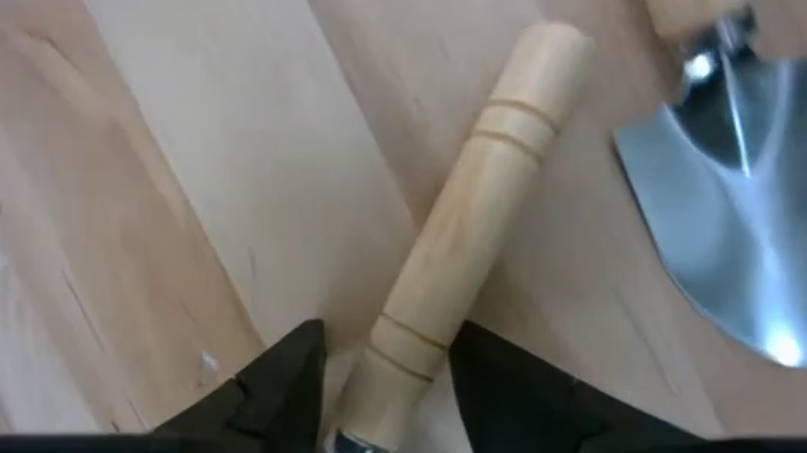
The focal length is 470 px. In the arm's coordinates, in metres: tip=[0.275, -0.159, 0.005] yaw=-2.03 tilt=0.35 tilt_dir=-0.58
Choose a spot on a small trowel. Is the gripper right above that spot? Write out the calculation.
Small trowel: at (714, 156)
Spot straight below the gripper: (388, 338)
Offset right in the image ≈ 0.069 m
Offset up in the image ≈ 0.041 m
Image right, in the arm's axes = (cos(yaw), sin(yaw)) = (cos(-2.03), sin(-2.03)) = (-0.443, -0.896)
Image up, in the arm's axes = (-sin(yaw), cos(yaw)) = (0.896, -0.443)
Move = offset right × image right + offset up × image up = 0.069 × (-0.443, -0.896) + 0.041 × (0.896, -0.443) = (0.006, -0.080) m
Target = tip + move = (0.275, -0.159) + (0.006, -0.080) = (0.281, -0.239) m
Length of the move = √(0.006² + (-0.080)²) = 0.080 m
Lined up (within 0.02 m)? 0.080 ≥ 0.02, so no
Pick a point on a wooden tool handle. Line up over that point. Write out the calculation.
Wooden tool handle: at (526, 111)
Spot straight below the gripper: (388, 338)
Offset right in the image ≈ 0.023 m
Offset up in the image ≈ 0.047 m
Image right, in the arm's axes = (cos(yaw), sin(yaw)) = (cos(-2.03), sin(-2.03)) = (-0.443, -0.896)
Image up, in the arm's axes = (-sin(yaw), cos(yaw)) = (0.896, -0.443)
Move = offset right × image right + offset up × image up = 0.023 × (-0.443, -0.896) + 0.047 × (0.896, -0.443) = (0.032, -0.041) m
Target = tip + move = (0.275, -0.159) + (0.032, -0.041) = (0.307, -0.200) m
Length of the move = √(0.032² + (-0.041)²) = 0.052 m
Lined up before moving (within 0.02 m)? 0.052 ≥ 0.02, so no
